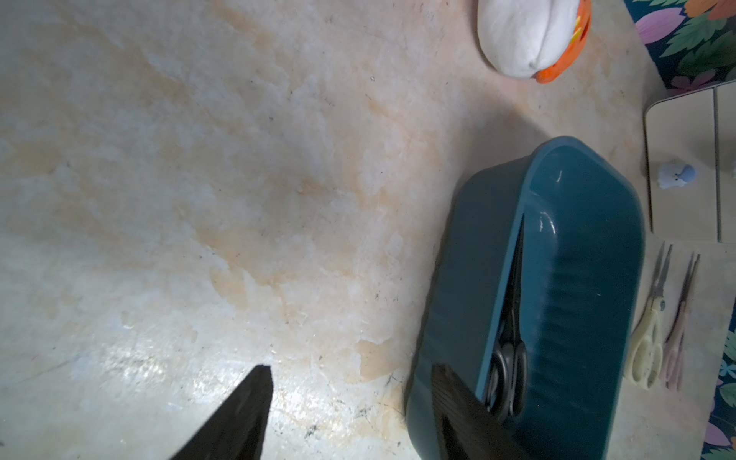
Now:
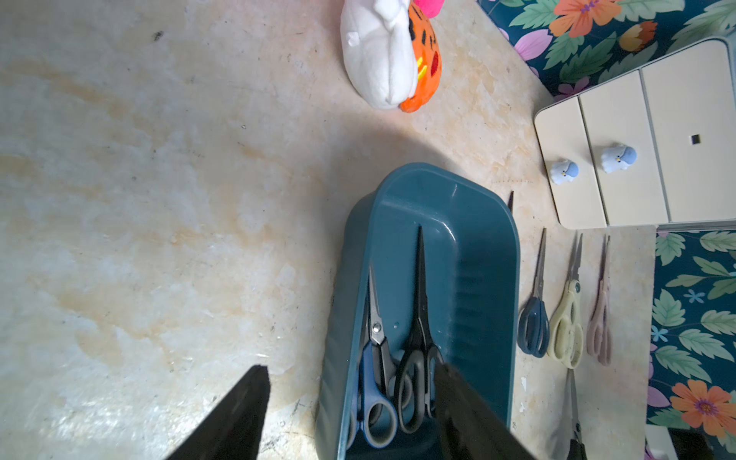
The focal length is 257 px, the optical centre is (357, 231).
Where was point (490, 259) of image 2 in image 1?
[600, 258]
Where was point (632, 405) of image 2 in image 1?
[690, 438]
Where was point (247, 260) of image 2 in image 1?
[362, 221]
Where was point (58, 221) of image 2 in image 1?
[203, 153]
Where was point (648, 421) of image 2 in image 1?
[701, 458]
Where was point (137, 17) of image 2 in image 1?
out of view
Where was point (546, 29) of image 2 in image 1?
[680, 7]
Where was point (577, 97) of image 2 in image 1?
[713, 89]
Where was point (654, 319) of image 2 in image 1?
[725, 352]
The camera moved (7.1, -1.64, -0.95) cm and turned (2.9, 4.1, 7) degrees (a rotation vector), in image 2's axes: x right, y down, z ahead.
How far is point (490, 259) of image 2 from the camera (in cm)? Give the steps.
In image 1: (600, 258)
Lens distortion: small
Corrected for the turn = (600, 258) rotated by (-2.9, -4.1, -7) degrees = (570, 242)
Parallax in x = 570 - 490 = 80 px
Pixels from centre = 570 - 357 = 213 px
Depth = (focal length × move right - pixels from centre × move ahead) / parallax = (257 × 7.1 - 213 × (-0.95)) / 80 = (1824.7 - (-202.35)) / 80 = 2027.05 / 80 = 25.3 cm
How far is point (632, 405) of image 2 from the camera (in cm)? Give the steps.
In image 1: (690, 438)
Lens distortion: small, but non-square pixels can throw off triangulation
Depth by eye ≈ 50.4 cm
